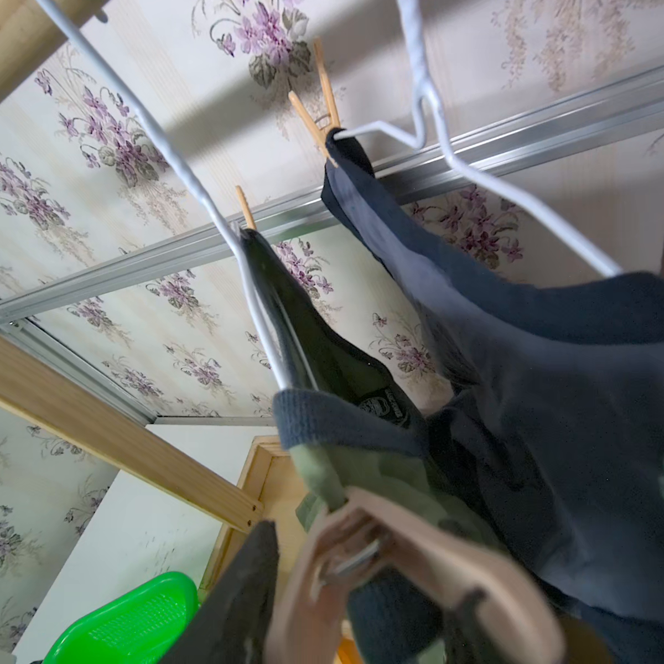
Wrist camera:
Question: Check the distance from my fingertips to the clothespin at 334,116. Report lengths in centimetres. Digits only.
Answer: 26.8

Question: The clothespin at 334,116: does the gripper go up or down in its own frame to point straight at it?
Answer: up

